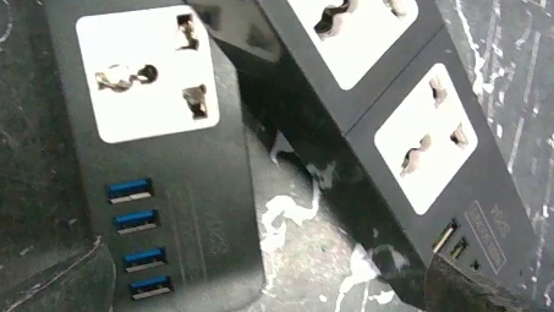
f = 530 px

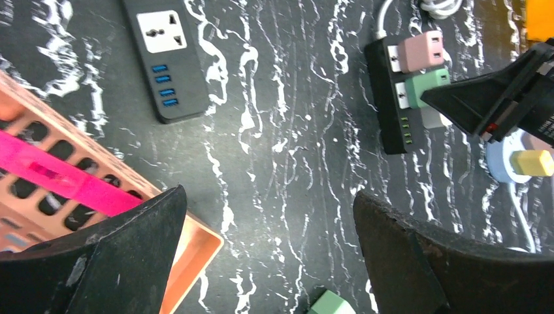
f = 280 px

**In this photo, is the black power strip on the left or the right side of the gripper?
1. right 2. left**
2. left

